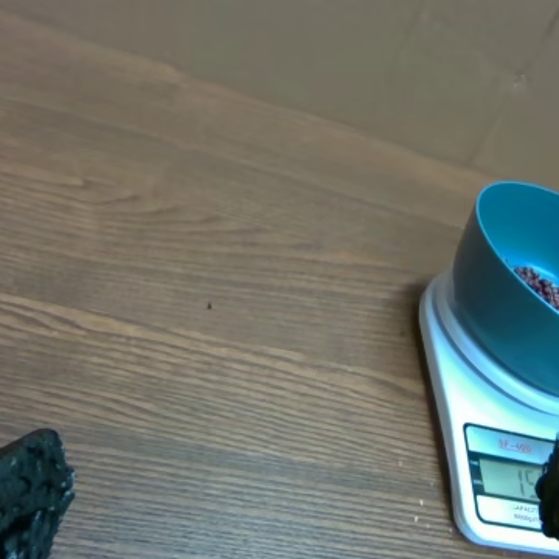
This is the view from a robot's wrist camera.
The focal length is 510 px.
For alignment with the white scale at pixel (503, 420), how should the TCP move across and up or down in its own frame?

Right by 11.4 centimetres, down by 13.8 centimetres

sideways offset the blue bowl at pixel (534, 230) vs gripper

Right by 17.2 centimetres

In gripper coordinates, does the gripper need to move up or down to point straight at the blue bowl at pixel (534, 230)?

Down

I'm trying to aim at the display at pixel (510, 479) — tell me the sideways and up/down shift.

Right by 10.9 centimetres, down by 15.1 centimetres

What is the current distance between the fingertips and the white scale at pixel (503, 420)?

Approximately 24.5 centimetres

